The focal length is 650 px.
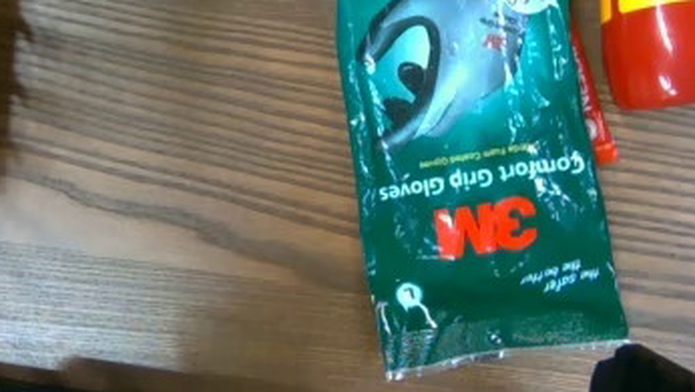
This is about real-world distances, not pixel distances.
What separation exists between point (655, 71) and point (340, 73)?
166 millimetres

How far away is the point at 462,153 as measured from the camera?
14.63 inches

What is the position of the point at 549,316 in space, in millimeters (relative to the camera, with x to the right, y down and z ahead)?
(115, 68, 389)

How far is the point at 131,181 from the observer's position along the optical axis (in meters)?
0.38

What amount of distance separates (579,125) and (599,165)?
0.04m

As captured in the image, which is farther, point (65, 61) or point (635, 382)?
point (65, 61)

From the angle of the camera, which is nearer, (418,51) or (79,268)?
(418,51)

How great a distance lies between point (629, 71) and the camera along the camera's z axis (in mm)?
344

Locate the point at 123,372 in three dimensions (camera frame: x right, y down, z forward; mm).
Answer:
(-138, 108, 398)

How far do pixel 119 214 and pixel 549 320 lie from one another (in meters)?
0.26

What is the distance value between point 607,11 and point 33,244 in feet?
1.16

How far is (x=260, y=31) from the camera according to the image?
0.38 metres

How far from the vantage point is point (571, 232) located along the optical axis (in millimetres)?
381

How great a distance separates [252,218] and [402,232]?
0.293 ft

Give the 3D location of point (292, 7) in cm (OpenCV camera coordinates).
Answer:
(-3.3, -11.1, 37.4)

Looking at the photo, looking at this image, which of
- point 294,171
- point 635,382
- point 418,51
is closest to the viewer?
point 635,382

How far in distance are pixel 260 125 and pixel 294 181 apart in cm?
3.9

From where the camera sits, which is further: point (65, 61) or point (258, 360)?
point (258, 360)

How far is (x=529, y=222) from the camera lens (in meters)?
0.38

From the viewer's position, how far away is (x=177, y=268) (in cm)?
39.2

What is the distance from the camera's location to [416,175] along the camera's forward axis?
375 millimetres

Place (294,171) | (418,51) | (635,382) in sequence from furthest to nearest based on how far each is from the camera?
(294,171) → (418,51) → (635,382)

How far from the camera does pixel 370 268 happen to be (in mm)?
389
